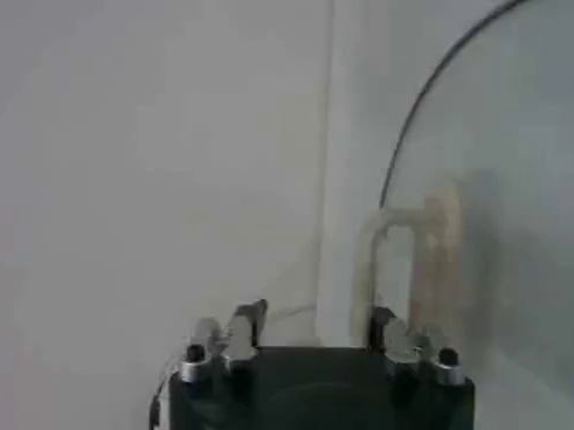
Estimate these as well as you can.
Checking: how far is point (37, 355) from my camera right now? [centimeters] 57 cm
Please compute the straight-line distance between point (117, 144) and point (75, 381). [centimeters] 36 cm
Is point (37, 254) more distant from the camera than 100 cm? Nope
